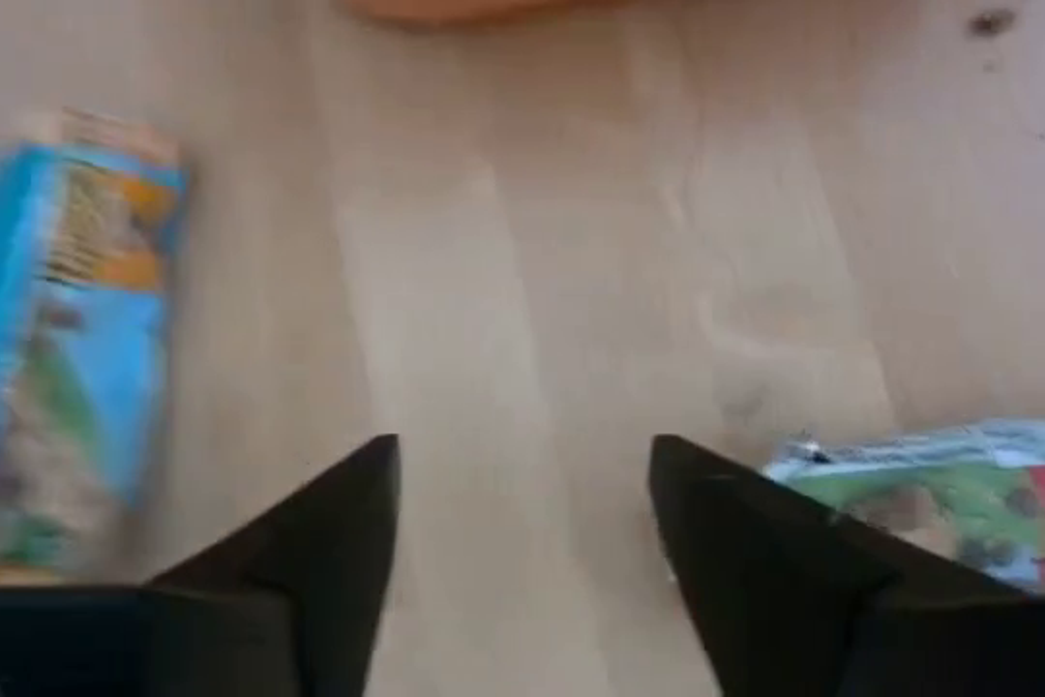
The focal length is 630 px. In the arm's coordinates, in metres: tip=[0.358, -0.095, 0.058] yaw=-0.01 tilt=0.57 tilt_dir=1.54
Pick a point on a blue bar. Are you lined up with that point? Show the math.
Blue bar: at (20, 349)
Going straight down, the gripper lands at: (506, 469)
Gap right in the picture ≈ -0.120 m
Gap up in the picture ≈ 0.028 m
Picture right, in the arm's axes = (cos(yaw), sin(yaw)) = (cos(-0.01), sin(-0.01)) = (1.000, -0.010)
Picture up, in the arm's axes = (-sin(yaw), cos(yaw)) = (0.010, 1.000)
Move = gap right × picture right + gap up × picture up = -0.120 × (1.000, -0.010) + 0.028 × (0.010, 1.000) = (-0.120, 0.029) m
Goal = tip + move = (0.358, -0.095) + (-0.120, 0.029) = (0.238, -0.066) m
Length of the move = √((-0.120)² + 0.029²) = 0.123 m
Lined up (within 0.02 m)? 0.123 ≥ 0.02, so no
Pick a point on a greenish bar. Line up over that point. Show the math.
Greenish bar: at (949, 483)
Going straight down, the gripper lands at: (506, 469)
Gap right in the picture ≈ 0.112 m
Gap up in the picture ≈ -0.003 m
Picture right, in the arm's axes = (cos(yaw), sin(yaw)) = (cos(-0.01), sin(-0.01)) = (1.000, -0.010)
Picture up, in the arm's axes = (-sin(yaw), cos(yaw)) = (0.010, 1.000)
Move = gap right × picture right + gap up × picture up = 0.112 × (1.000, -0.010) + (-0.003) × (0.010, 1.000) = (0.112, -0.004) m
Goal = tip + move = (0.358, -0.095) + (0.112, -0.004) = (0.470, -0.099) m
Length of the move = √(0.112² + (-0.004)²) = 0.112 m
Lined up before the move (within 0.02 m)? 0.112 ≥ 0.02, so no
